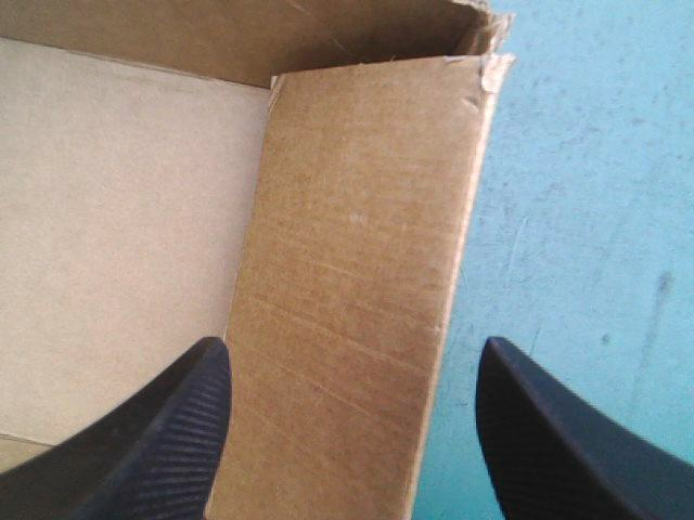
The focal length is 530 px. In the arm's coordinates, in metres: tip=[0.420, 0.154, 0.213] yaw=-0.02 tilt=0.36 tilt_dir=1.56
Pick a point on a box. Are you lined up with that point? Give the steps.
Box: at (131, 161)
Going straight down, the gripper lands at: (350, 342)
Error right in the image ≈ -0.099 m
Error up in the image ≈ 0.063 m
Image right, in the arm's axes = (cos(yaw), sin(yaw)) = (cos(-0.02), sin(-0.02)) = (1.000, -0.020)
Image up, in the arm's axes = (-sin(yaw), cos(yaw)) = (0.020, 1.000)
Move = error right × image right + error up × image up = -0.099 × (1.000, -0.020) + 0.063 × (0.020, 1.000) = (-0.098, 0.065) m
New position = tip + move = (0.420, 0.154) + (-0.098, 0.065) = (0.322, 0.219) m
Distance to move = √((-0.098)² + 0.065²) = 0.118 m
Lined up (within 0.02 m)? 0.118 ≥ 0.02, so no
